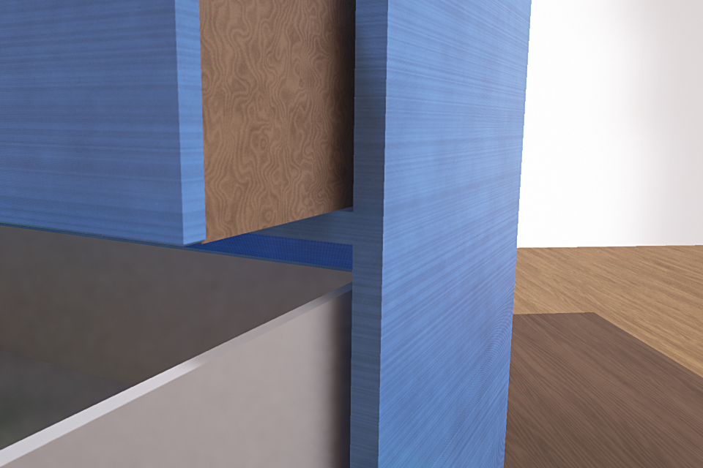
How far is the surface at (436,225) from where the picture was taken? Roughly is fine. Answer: 15 inches
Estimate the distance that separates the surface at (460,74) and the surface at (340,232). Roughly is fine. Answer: 6 inches
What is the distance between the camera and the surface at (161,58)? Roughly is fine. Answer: 8 inches
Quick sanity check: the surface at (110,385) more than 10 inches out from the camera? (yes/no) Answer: yes
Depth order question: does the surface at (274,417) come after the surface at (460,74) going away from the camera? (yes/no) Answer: no
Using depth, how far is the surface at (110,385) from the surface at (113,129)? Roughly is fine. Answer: 13 inches
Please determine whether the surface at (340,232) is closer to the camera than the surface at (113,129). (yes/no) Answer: no
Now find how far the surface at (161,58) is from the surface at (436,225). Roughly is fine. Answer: 8 inches
